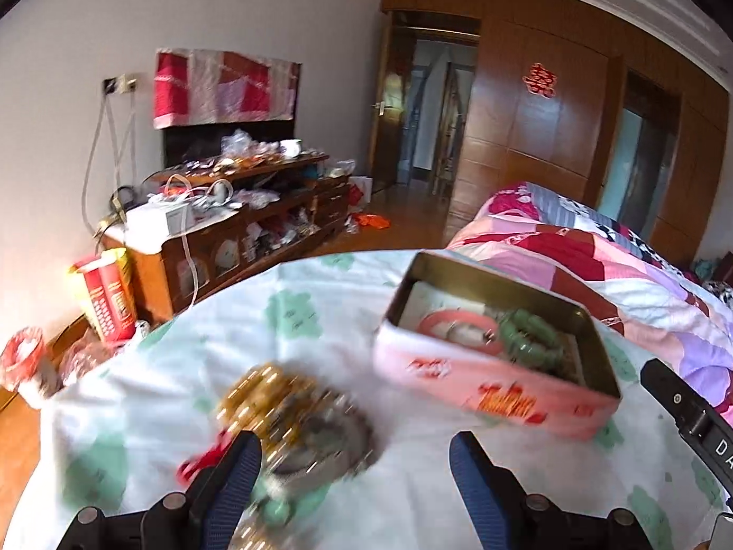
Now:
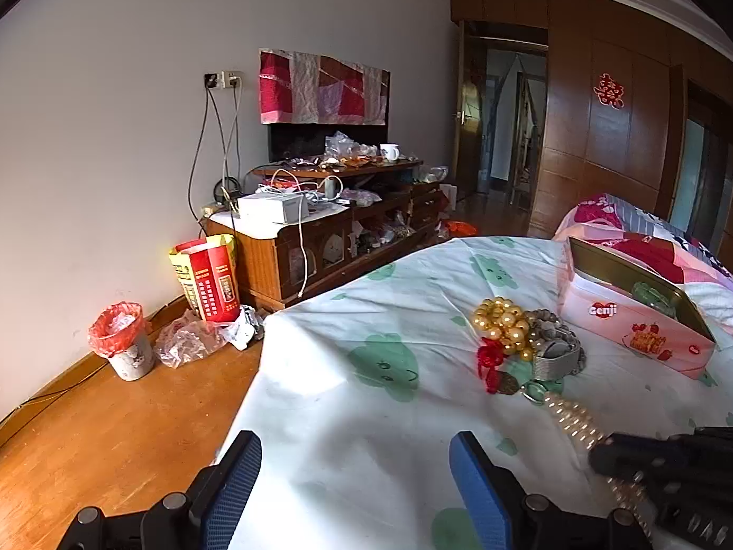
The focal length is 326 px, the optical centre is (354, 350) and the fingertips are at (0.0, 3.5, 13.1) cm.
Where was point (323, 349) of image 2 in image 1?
[56, 455]
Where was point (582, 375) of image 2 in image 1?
[364, 478]
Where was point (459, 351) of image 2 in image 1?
[182, 454]
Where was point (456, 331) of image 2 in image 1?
[192, 423]
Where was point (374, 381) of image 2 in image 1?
[77, 501]
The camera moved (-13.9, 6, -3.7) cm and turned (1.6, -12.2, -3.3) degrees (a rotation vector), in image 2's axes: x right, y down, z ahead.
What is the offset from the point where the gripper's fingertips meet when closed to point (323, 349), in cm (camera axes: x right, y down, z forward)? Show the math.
Same point in image 1: (56, 455)
Lens distortion: too large to triangulate
Depth by eye ≈ 20.0 cm
Right of the camera = (x - centre x) · depth / focal length = (323 - 354) · 20.0 / 326 = -1.9 cm
Down from the camera = (y - centre y) · depth / focal length = (349 - 350) · 20.0 / 326 = -0.1 cm
Offset = (right, down, depth) - fingertips = (-1.9, -0.1, 20.0) - (0.0, 3.5, 13.1) = (-1.9, -3.6, 6.9) cm
Between the fingers? no
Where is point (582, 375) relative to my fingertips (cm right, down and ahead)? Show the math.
Same point in image 1: (364, 478)
Lens distortion: too large to triangulate
Depth by eye ≈ 20.7 cm
Right of the camera ≈ 17.6 cm
Down from the camera ≈ 2.0 cm
Offset = (right, down, depth) - fingertips = (17.6, 2.0, 20.7) - (0.0, 3.5, 13.1) = (17.6, -1.5, 7.6) cm
Between the fingers? no
